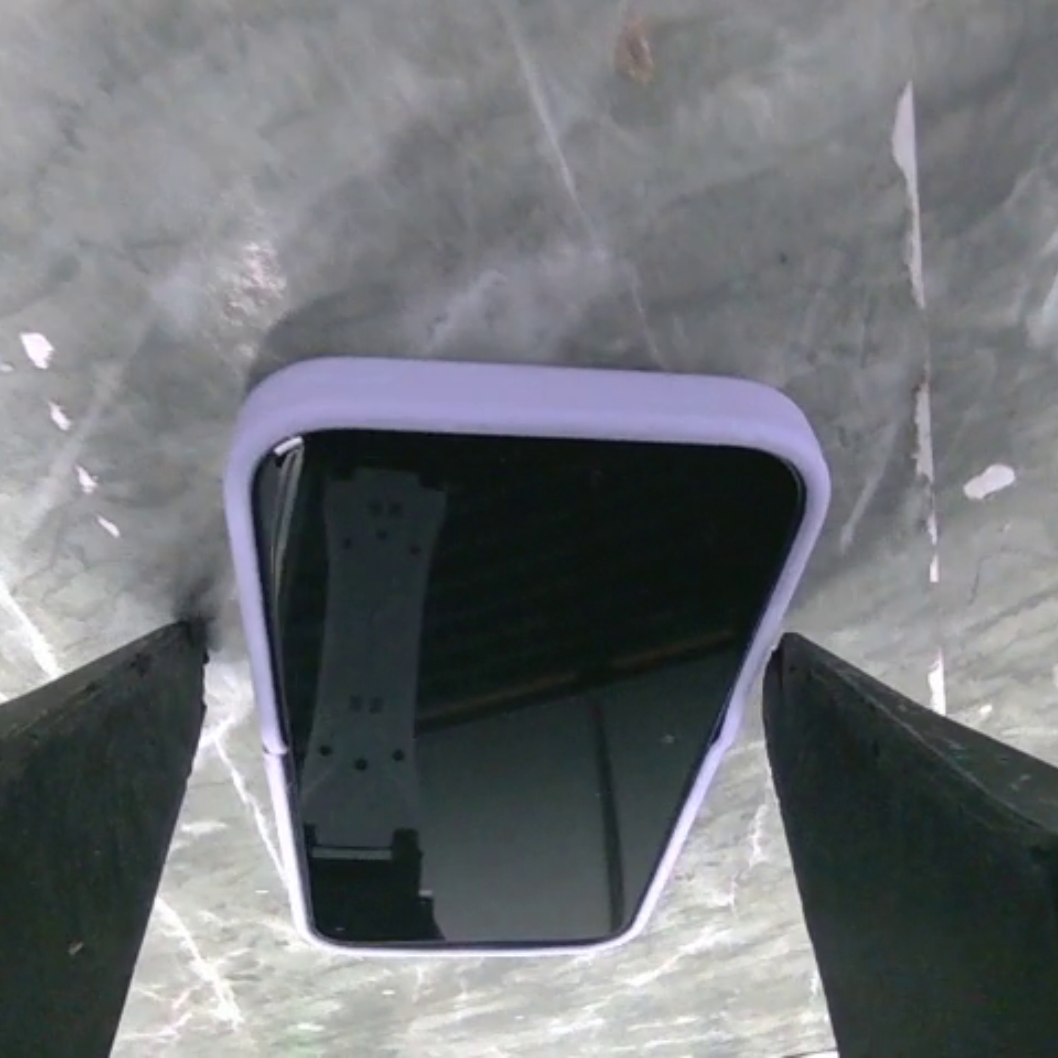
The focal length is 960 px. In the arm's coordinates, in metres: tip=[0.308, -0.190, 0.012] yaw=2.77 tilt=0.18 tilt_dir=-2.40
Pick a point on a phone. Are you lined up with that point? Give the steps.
Phone: at (516, 684)
Going straight down, the gripper lands at: (483, 646)
Gap right in the image ≈ 0.005 m
Gap up in the image ≈ -0.001 m
Image right, in the arm's axes = (cos(yaw), sin(yaw)) = (cos(2.77), sin(2.77)) = (-0.932, 0.363)
Image up, in the arm's axes = (-sin(yaw), cos(yaw)) = (-0.363, -0.932)
Move = gap right × image right + gap up × image up = 0.005 × (-0.932, 0.363) + (-0.001) × (-0.363, -0.932) = (-0.004, 0.003) m
Target = tip + move = (0.308, -0.190) + (-0.004, 0.003) = (0.304, -0.187) m
Distance to move = √((-0.004)² + 0.003²) = 0.005 m
Lined up (within 0.02 m)? 0.005 < 0.02, so yes
